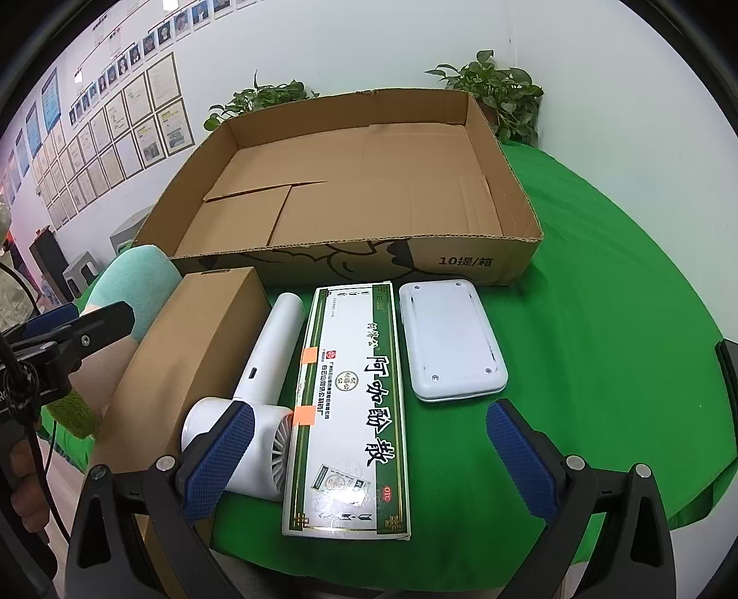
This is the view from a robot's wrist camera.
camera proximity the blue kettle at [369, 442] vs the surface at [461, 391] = not visible
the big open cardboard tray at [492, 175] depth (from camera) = 33.0 cm
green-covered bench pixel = [600, 323]
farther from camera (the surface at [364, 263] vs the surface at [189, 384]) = the surface at [364, 263]
